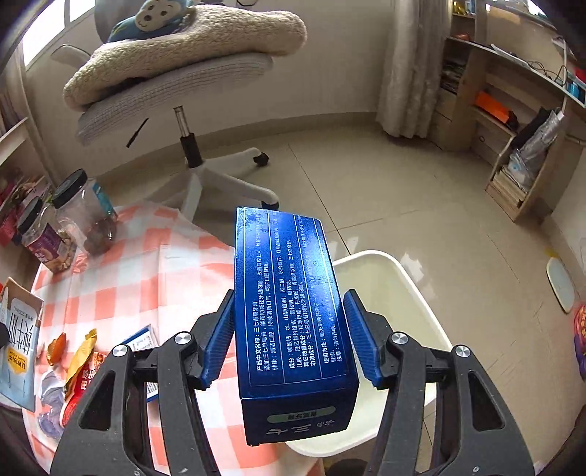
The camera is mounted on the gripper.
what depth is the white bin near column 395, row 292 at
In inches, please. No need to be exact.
12 in.
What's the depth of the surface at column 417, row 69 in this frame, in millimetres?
731 mm.
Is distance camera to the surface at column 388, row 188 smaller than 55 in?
Yes.
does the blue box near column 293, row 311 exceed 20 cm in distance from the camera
No.
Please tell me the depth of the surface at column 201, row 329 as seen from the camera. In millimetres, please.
81 mm.
